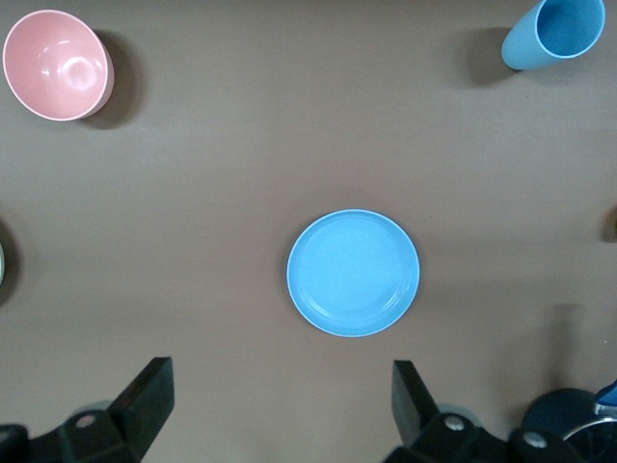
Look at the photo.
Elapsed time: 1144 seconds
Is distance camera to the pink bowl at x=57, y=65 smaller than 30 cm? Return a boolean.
False

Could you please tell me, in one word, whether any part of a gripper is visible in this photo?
Yes

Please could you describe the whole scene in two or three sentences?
A plain greyish surface is seen from above, with a round blue plate near the middle, a pink bowl at the upper left and a blue cup at the upper right. Two black gripper fingers reach in from the bottom edge. A dark object with a blue part is partly visible at the lower right, and a pale object is just cut off at the left edge.

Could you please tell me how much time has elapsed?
1144 seconds

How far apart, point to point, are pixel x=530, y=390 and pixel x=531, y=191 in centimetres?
32.9 cm

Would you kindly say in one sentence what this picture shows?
The picture shows a blue plate, a pink bowl and a blue cup on a plain greyish surface, with black gripper fingers at the bottom edge.

